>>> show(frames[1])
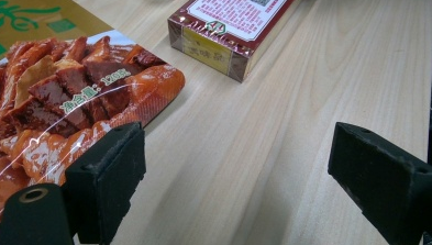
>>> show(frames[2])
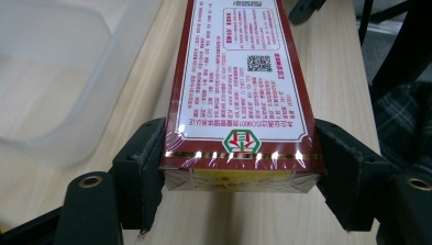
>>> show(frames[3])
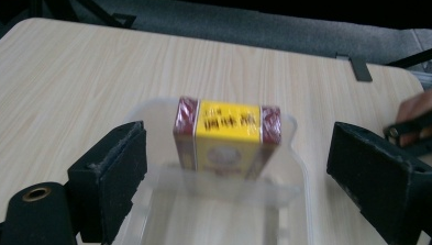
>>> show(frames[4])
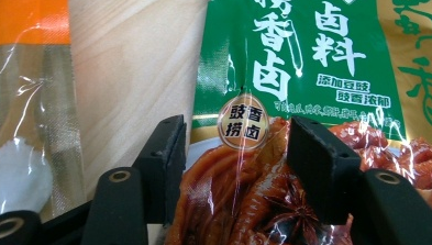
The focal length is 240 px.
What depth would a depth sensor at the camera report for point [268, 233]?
It's about 7.9 cm away.
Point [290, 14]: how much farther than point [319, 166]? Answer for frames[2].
About 11.5 cm.
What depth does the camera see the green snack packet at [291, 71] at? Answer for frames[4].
Close to 10.8 cm.
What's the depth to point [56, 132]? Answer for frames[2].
It's 16.9 cm away.
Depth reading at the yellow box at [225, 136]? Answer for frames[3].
The yellow box at [225, 136] sits about 13.7 cm away.
